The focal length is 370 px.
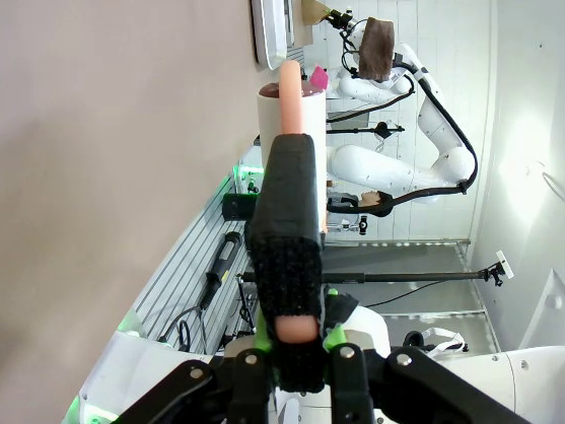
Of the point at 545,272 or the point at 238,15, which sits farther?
the point at 545,272

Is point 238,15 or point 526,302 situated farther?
point 526,302

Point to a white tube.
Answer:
(315,128)

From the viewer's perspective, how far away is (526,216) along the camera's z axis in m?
2.90

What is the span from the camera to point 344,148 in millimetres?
1106

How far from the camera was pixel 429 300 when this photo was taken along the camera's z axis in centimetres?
368.9

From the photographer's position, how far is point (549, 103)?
8.039ft

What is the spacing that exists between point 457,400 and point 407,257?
4715 mm

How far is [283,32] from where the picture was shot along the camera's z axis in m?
1.02

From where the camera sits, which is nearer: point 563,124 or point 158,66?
point 158,66

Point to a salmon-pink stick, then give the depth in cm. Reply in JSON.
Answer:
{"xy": [290, 81], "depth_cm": 18.3}

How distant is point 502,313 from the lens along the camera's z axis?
3.21 meters

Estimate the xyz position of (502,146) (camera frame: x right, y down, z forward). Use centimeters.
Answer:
(241.7, -74.2, 349.8)

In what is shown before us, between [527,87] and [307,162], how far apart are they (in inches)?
146.77

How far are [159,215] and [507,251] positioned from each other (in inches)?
149.19

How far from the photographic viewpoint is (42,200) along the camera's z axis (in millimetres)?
217

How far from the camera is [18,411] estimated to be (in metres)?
0.17

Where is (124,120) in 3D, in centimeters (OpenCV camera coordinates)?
(-14.8, -8.6, 31.5)

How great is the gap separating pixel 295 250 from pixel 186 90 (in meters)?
0.40
